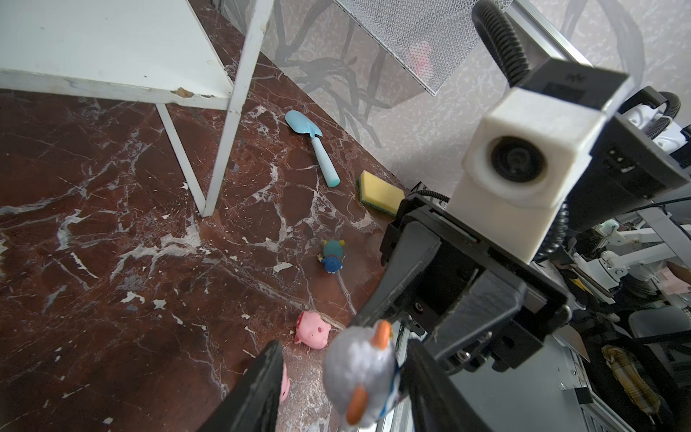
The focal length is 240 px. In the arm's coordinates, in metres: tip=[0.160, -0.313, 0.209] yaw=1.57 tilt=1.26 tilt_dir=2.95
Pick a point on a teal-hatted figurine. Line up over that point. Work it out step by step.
Teal-hatted figurine: pixel (332, 256)
Where the gripper would land: (342, 355)
Error right in the picture ≈ 0.088 m, after correcting for the viewing angle (in raw pixels, the point is left of the landing spot)
Error up in the picture ≈ 0.173 m
Picture right, in the arm's axes = (cos(yaw), sin(yaw)) = (cos(1.57), sin(1.57)) = (0.001, 1.000)
Picture up, in the arm's axes = (-sin(yaw), cos(yaw)) = (-1.000, 0.001)
Move = error right · picture right + error up · picture up = 0.088 · (0.001, 1.000) + 0.173 · (-1.000, 0.001) = (-0.173, 0.088) m
New position = tip + move = (0.160, -0.313) + (-0.173, 0.088) = (-0.013, -0.225) m
Distance to move = √((-0.173)² + 0.088²) = 0.194 m
Lined up before the move (within 0.02 m)? 0.194 ≥ 0.02, so no
